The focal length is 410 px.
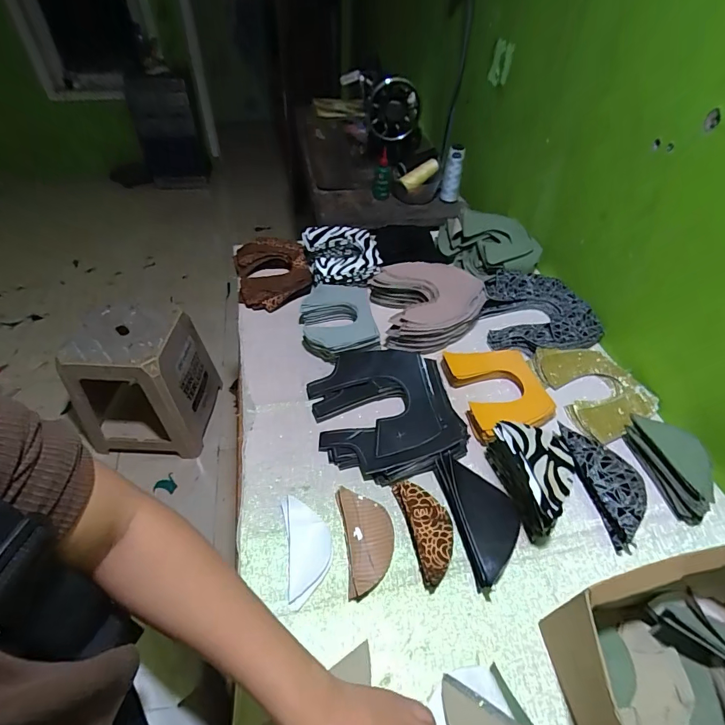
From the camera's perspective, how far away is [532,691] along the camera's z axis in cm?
38.3

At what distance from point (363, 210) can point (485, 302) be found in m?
0.464

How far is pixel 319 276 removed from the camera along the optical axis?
0.742m

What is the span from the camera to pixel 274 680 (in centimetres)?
28.3

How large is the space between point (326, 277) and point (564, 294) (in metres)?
0.427

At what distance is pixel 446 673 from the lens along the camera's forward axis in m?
0.391

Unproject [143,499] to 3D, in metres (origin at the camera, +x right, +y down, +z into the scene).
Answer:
(-0.158, 0.098, 0.297)

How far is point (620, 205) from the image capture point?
2.101 ft

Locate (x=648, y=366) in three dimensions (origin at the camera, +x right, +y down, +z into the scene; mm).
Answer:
(439, 6, 636)

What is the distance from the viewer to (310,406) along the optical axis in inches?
23.57

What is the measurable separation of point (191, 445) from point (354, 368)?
0.850m

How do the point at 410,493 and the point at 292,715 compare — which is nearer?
the point at 292,715

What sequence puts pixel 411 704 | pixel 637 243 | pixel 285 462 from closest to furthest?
1. pixel 411 704
2. pixel 285 462
3. pixel 637 243

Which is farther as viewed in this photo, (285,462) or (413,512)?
(285,462)

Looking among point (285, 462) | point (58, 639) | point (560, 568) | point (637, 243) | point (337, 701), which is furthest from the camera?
point (637, 243)

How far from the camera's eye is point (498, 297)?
725 mm

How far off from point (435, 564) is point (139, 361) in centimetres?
92.7

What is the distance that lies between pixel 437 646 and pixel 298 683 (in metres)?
0.178

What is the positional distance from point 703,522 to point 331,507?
448mm

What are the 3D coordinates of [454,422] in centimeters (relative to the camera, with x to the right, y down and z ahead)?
(12.2, 7.9, 54.7)

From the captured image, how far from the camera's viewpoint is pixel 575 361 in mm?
653

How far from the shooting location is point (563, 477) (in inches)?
17.79

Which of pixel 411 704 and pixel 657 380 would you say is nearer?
pixel 411 704
